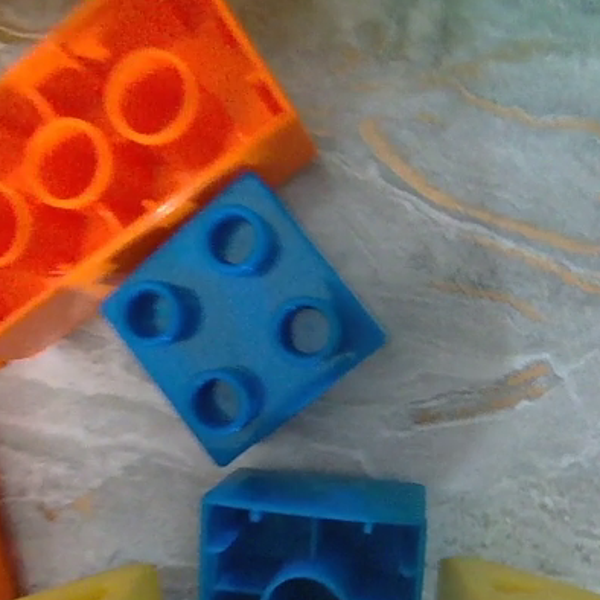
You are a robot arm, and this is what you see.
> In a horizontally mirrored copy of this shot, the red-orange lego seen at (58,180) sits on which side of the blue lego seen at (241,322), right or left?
right
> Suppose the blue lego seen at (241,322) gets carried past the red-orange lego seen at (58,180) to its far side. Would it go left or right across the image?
left
